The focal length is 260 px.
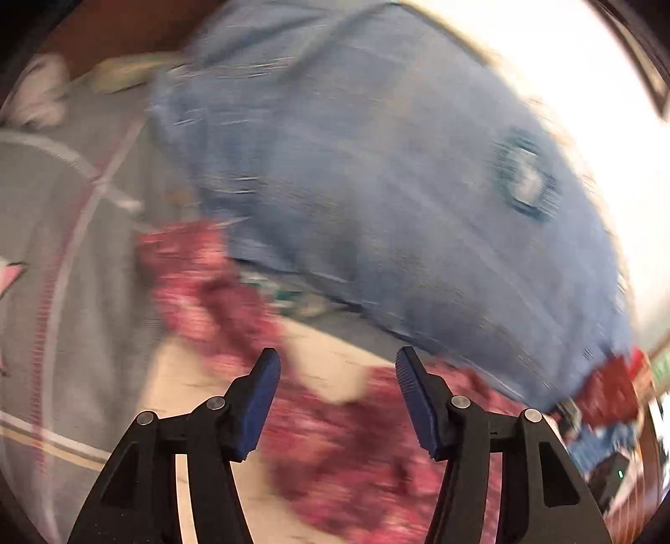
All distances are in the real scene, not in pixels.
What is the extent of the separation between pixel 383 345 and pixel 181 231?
26.1 centimetres

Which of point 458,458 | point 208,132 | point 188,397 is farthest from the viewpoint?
point 208,132

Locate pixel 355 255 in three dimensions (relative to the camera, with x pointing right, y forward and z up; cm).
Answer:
(2.1, 28.4, 3.2)

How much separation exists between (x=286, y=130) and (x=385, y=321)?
0.250m

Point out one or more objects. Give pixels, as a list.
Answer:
- red patterned cloth [352,452]

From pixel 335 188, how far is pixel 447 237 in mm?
144

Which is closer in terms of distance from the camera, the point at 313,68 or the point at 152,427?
the point at 152,427

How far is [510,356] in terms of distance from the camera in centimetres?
36.6

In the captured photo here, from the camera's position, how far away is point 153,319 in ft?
0.475

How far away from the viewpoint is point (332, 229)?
0.887 ft

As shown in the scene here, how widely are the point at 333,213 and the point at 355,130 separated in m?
0.094

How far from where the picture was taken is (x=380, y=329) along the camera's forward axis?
12.92 inches

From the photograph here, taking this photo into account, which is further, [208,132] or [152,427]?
[208,132]

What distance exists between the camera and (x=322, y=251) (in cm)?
27.9

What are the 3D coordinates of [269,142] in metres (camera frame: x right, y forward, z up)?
(-0.068, 0.224, 0.142)

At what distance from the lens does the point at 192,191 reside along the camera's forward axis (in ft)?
0.650

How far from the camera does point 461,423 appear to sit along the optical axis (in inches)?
2.53

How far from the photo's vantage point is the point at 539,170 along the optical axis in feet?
0.861
